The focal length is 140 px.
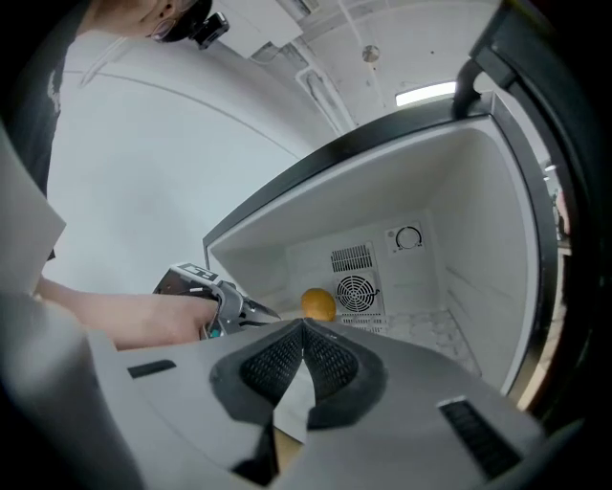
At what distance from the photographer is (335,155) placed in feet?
0.28

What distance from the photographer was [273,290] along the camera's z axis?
0.32 m

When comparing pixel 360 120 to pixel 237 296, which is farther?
pixel 360 120

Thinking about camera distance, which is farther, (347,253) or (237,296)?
(347,253)

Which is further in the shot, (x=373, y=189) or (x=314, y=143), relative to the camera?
(x=314, y=143)

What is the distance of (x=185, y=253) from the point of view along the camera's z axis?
1.340 feet

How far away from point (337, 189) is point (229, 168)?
0.74 meters

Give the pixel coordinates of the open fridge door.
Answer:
(564, 192)

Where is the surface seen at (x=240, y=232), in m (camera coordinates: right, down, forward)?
(-0.083, -0.016, 0.173)

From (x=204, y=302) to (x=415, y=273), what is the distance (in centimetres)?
31.4

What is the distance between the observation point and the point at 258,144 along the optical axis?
836 millimetres

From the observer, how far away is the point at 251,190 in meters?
0.73

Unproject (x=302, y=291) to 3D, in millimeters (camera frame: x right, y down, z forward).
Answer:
(-9, 119, 357)

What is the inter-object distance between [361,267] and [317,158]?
23.0 cm

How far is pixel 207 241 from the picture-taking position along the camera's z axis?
0.23m

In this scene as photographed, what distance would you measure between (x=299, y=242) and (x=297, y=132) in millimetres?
1643

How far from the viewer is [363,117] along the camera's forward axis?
2.12 meters

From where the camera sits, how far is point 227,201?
0.59 meters
